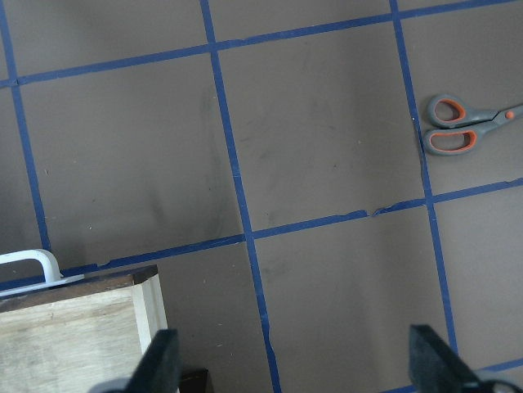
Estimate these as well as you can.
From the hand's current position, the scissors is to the right.
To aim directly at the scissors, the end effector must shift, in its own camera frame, up.
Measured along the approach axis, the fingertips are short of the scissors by 0.349 meters.
